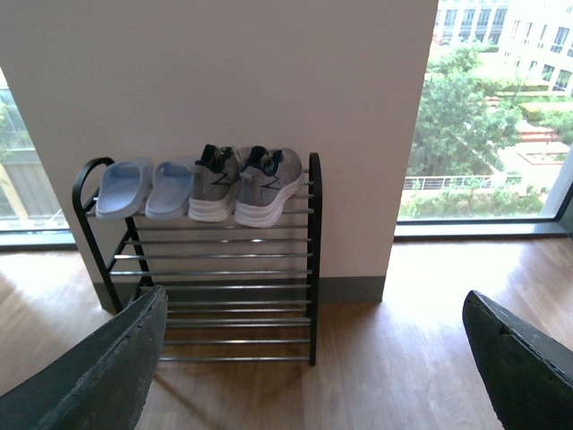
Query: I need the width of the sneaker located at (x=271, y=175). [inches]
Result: 4.4
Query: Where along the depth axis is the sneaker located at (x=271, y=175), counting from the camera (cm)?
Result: 65.0
